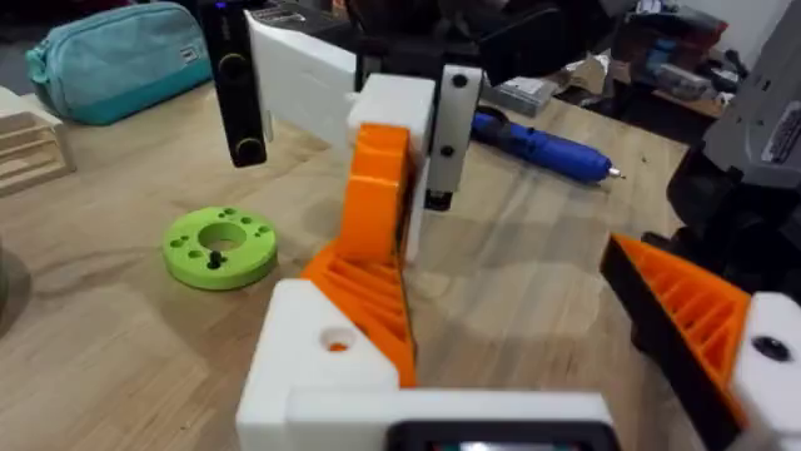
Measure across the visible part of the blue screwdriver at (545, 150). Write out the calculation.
Actual size: about 4.3 cm
Edges: (540, 165), (552, 135)
Apparent size = sqrt((552 - 540)^2 + (165 - 135)^2) = 32 px
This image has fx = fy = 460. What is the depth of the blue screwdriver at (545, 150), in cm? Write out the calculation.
Depth = focal length * actual size / apparent size = 460 * 4.3 / 32 = 61.8 cm
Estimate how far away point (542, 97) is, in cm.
79.5
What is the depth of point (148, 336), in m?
0.314
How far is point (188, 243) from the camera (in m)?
0.362
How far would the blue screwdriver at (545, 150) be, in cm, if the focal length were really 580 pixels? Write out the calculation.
Depth = focal length * actual size / apparent size = 580 * 4.3 / 32 = 77.9 cm
